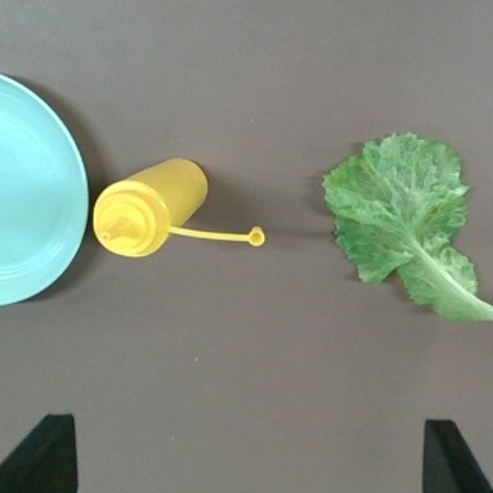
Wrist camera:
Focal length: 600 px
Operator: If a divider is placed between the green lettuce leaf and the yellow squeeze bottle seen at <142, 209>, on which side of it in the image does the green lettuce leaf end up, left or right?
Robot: right
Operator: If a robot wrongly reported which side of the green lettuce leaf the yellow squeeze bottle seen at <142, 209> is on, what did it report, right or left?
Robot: right
